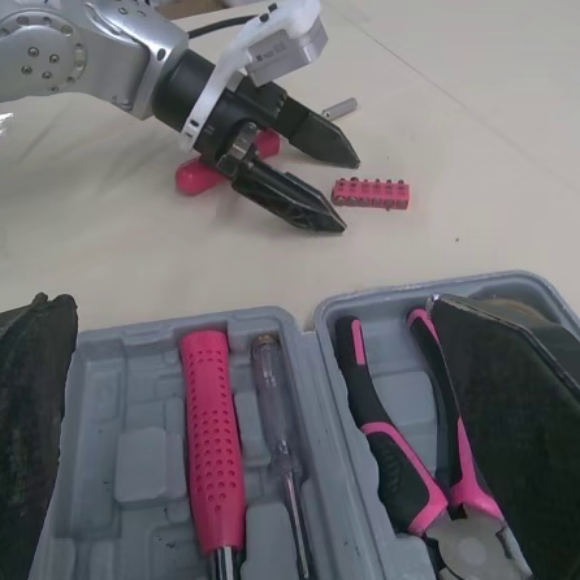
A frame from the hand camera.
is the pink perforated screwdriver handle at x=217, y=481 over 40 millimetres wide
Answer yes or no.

no

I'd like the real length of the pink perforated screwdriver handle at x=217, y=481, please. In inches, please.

3.7 inches

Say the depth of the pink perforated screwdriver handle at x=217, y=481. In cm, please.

19.9 centimetres

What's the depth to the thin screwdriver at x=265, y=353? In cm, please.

24.5 centimetres

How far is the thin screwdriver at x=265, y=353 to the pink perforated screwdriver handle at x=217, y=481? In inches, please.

2.6 inches

